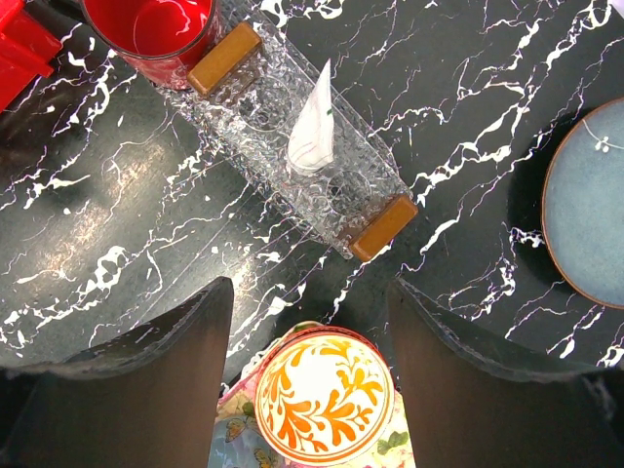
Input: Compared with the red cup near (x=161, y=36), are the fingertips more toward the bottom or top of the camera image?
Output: bottom
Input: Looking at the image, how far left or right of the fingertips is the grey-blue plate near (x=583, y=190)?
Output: 0.276 m right
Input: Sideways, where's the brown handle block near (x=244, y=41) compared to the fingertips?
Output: 0.048 m left
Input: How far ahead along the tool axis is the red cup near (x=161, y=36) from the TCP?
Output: 0.264 m
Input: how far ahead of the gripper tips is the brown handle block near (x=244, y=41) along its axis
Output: 0.198 m
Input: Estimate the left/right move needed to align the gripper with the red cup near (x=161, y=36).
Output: 0.131 m left
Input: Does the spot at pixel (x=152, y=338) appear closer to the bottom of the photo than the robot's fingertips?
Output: yes
